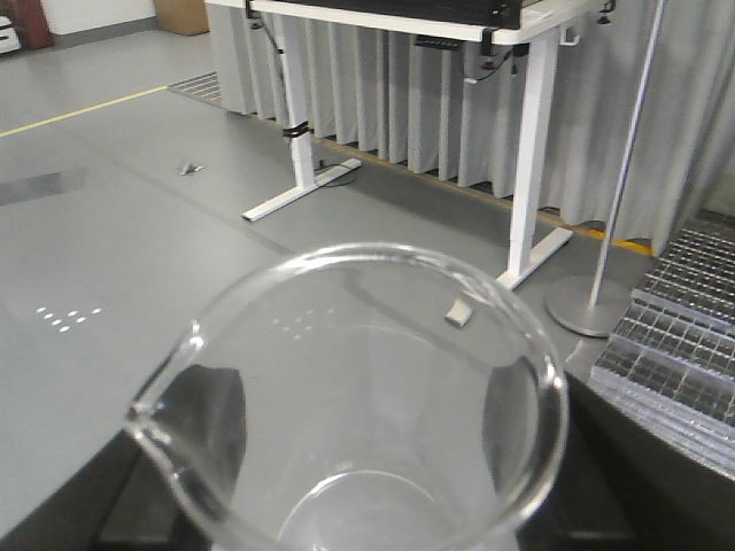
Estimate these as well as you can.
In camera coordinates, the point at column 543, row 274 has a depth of 1.93 m.
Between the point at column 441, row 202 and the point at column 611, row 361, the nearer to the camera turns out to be the point at column 611, row 361.
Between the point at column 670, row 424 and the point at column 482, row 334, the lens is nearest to the point at column 482, row 334.
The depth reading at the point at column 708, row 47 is 1.61 m.
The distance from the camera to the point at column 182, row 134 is 3.16 m.
